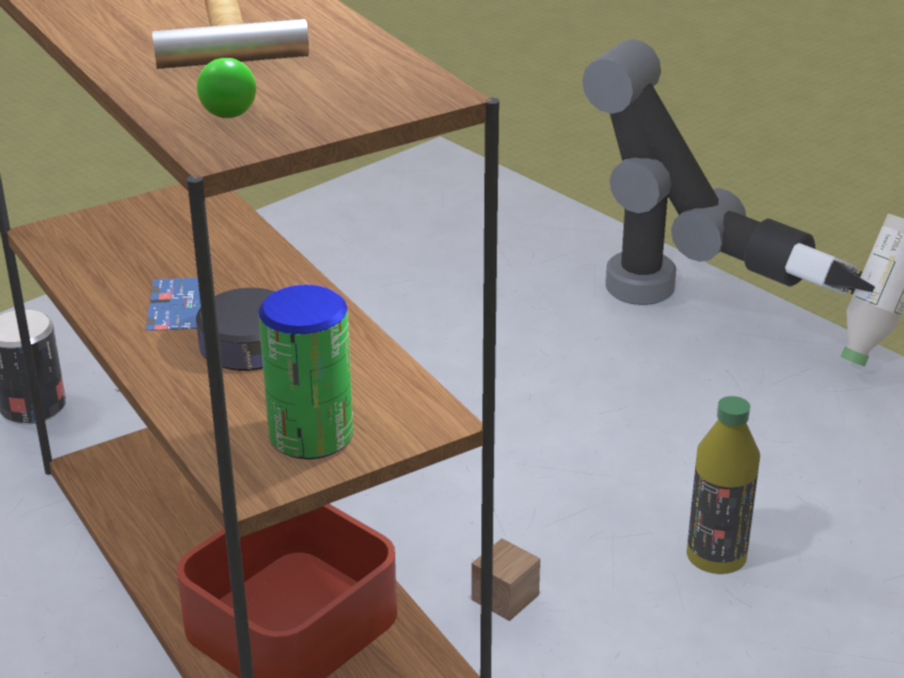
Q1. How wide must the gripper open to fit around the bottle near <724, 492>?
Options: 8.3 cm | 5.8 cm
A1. 5.8 cm

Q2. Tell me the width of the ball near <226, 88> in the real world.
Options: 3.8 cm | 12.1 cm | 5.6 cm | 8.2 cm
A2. 3.8 cm

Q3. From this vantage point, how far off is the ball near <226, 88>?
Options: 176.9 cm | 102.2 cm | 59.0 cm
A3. 102.2 cm

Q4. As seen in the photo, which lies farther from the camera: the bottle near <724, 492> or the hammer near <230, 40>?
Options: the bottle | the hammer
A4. the bottle

